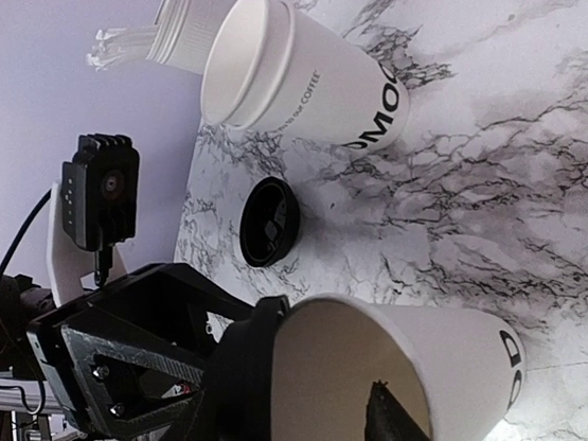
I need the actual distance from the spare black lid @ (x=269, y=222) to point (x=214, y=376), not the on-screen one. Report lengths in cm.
About 28 centimeters apart.
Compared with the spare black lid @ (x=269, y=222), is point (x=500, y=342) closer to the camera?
Yes.
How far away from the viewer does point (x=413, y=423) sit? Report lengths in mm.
Point (x=413, y=423) sits about 72 millimeters away.
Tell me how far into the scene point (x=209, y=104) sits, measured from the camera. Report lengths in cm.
Its depth is about 22 centimeters.
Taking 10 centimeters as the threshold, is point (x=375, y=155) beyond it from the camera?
Yes.
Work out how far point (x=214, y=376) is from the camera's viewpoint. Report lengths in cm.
About 10 centimeters.
